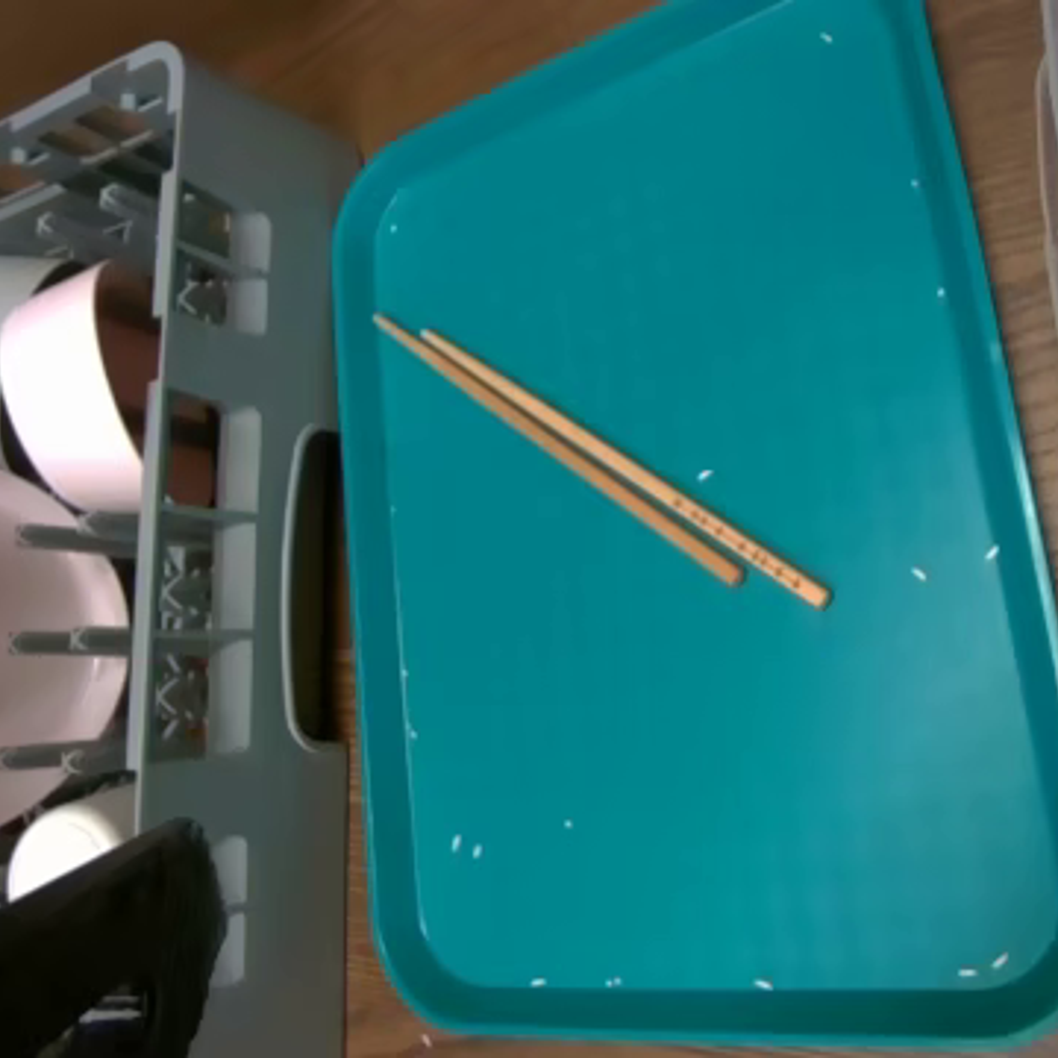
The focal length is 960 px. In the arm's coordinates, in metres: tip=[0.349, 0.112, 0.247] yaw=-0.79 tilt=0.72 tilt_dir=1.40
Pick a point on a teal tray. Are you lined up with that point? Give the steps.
Teal tray: pixel (733, 824)
Going straight down, the gripper lands at: (1011, 725)
Offset right in the image ≈ -0.102 m
Offset up in the image ≈ -0.041 m
Image right, in the arm's axes = (cos(yaw), sin(yaw)) = (cos(-0.79), sin(-0.79)) = (0.704, -0.710)
Image up, in the arm's axes = (-sin(yaw), cos(yaw)) = (0.710, 0.704)
Move = offset right × image right + offset up × image up = -0.102 × (0.704, -0.710) + (-0.041) × (0.710, 0.704) = (-0.101, 0.044) m
New position = tip + move = (0.349, 0.112) + (-0.101, 0.044) = (0.248, 0.156) m
Distance to move = √((-0.101)² + 0.044²) = 0.110 m
Lined up (within 0.02 m)? 0.110 ≥ 0.02, so no
